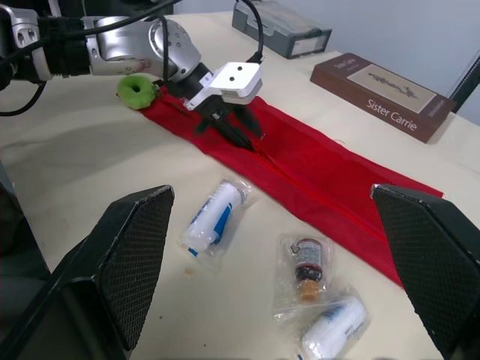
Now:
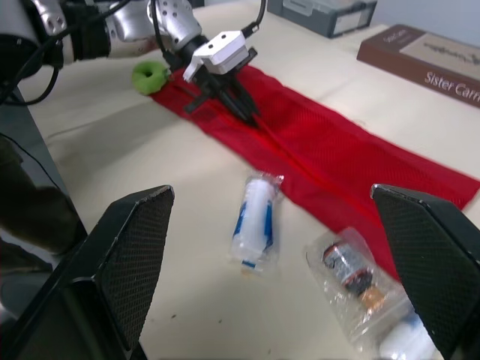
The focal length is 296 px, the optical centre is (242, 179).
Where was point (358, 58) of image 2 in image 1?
[311, 80]
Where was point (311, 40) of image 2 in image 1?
[271, 59]
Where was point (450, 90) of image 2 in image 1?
[387, 116]
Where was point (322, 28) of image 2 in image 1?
[281, 49]
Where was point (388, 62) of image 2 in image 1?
[336, 86]
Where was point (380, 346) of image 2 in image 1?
[303, 337]
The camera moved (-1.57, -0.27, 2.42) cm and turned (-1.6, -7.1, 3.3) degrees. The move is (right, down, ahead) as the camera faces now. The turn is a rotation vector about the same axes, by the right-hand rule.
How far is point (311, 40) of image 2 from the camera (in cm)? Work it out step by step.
Match in image 1: (271, 59)
Lens distortion: small
Without the rotation = (271, 59) rotated by (1.6, 7.1, -3.3) degrees = (302, 44)
Disparity in x = 302 − 311 = -9 px, too small to triangulate
Estimated depth ≈ 63.3 cm
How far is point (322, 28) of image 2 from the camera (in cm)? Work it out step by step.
Match in image 1: (281, 49)
Lens distortion: small
Without the rotation = (281, 49) rotated by (1.6, 7.1, -3.3) degrees = (312, 33)
Disparity in x = 312 − 322 = -10 px
Pixels from centre = 312 − 242 = 70 px
Depth = (focal length × move right − pixels from centre × move ahead) ÷ disparity = (296 × (-1.57) − 70 × 2.42) ÷ (-10) = (-464.72 − 169.4) ÷ (-10) = -634.12 ÷ (-10) = 63.4 cm
